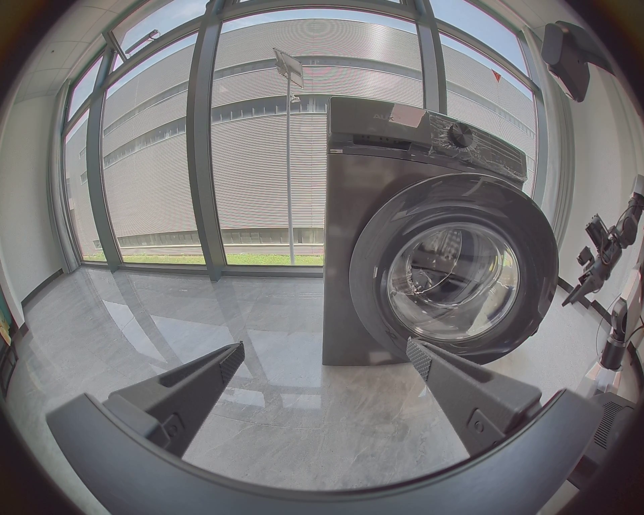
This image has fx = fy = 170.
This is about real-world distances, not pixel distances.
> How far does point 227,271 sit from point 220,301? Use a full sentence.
In the real scene, point 220,301 and point 227,271 are separated by 32 centimetres, point to point.
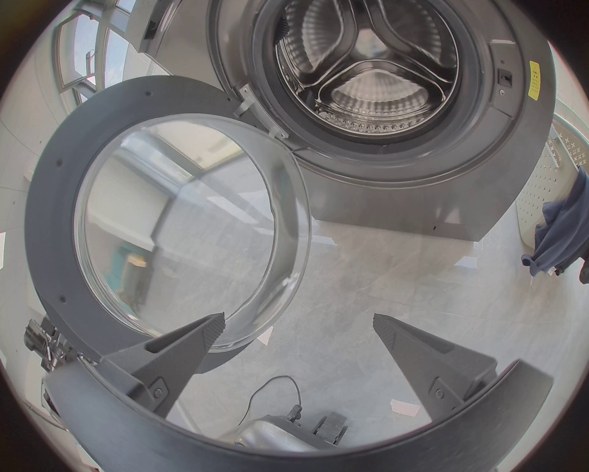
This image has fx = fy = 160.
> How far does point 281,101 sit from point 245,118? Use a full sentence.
In the real scene, point 245,118 and point 281,101 are separated by 7 centimetres, point to point.
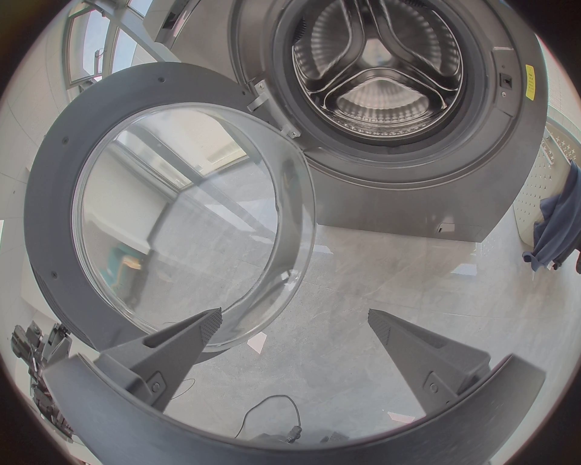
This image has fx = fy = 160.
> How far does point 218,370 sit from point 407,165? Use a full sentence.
In the real scene, point 407,165 and point 218,370 are separated by 100 centimetres, point to point.
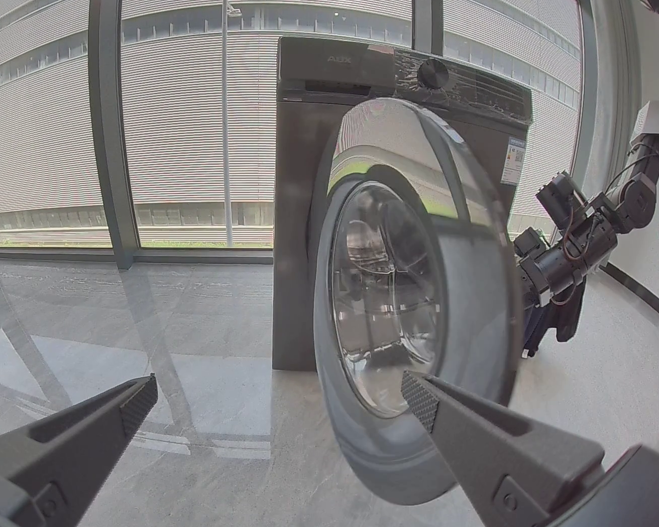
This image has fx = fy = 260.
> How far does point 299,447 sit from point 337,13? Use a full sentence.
In the real scene, point 337,13 and point 299,447 are separated by 157 centimetres, point to point.
